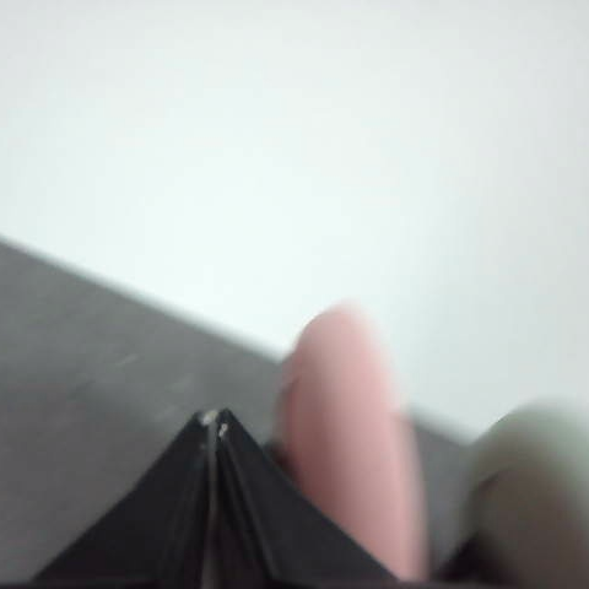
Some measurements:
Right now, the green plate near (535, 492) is 29 centimeters from the gripper tips.
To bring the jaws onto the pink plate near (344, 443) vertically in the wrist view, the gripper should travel 8 centimeters down.
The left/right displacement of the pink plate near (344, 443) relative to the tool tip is 6 centimeters right.
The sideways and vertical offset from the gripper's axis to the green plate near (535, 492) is 19 centimeters right and 15 centimeters down.
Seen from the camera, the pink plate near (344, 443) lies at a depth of 25 centimeters.
